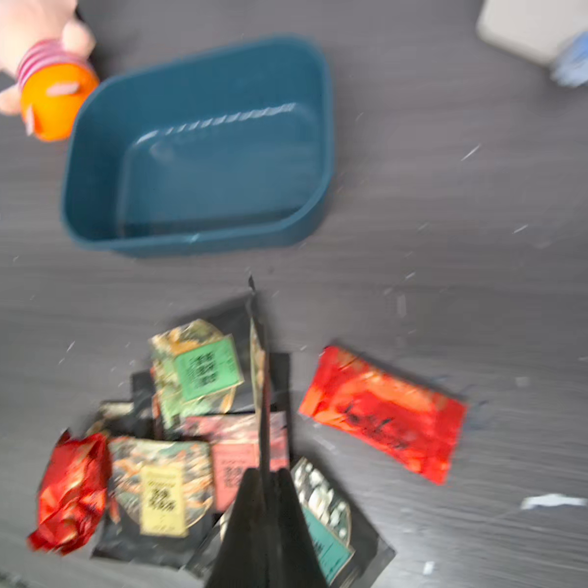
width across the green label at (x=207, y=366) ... 4.9 cm
